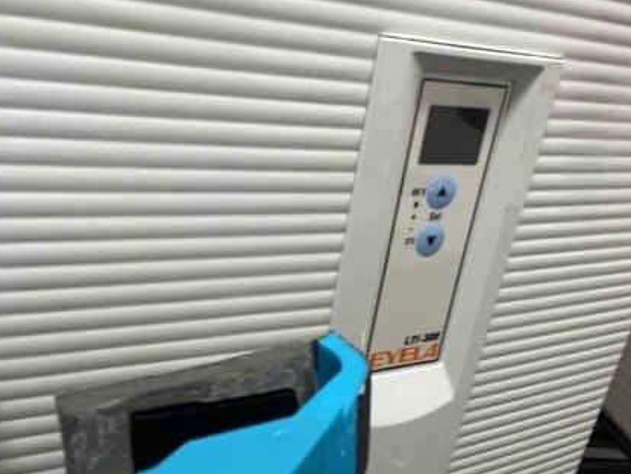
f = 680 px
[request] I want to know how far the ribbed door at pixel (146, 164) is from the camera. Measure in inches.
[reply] 7.4 inches.
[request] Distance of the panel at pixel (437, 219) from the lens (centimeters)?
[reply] 24.9 centimeters.
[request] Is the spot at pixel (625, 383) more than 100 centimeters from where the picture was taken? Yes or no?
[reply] No.
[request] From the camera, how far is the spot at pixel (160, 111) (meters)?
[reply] 0.184 meters.
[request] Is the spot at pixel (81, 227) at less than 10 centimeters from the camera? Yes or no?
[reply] No.
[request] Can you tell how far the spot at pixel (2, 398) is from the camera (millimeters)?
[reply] 196 millimeters.
